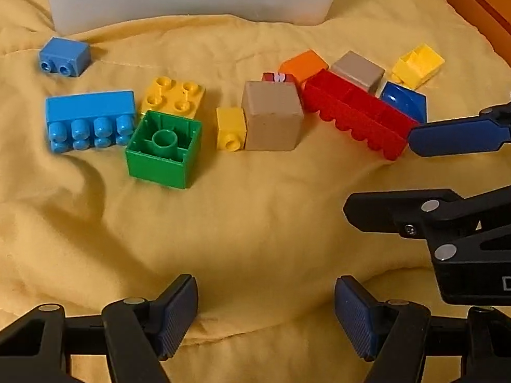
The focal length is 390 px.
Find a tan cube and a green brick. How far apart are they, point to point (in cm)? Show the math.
Tan cube: at (270, 115), depth ≈ 19.0 cm
Green brick: at (163, 148), depth ≈ 17.0 cm
Difference in the image plane ≈ 5.2 cm
Depth difference = 19.0 - 17.0 = 2.0 cm
Straight-line distance = √(difference in the image plane² + depth difference²) = √(5.2² + 2.0²) = 5.6 cm
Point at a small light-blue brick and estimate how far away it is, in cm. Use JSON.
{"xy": [64, 56], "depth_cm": 20.2}
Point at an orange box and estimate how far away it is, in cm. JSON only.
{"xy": [505, 18], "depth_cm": 34.3}
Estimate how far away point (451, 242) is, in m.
0.104
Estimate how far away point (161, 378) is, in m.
0.067
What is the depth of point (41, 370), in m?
0.062
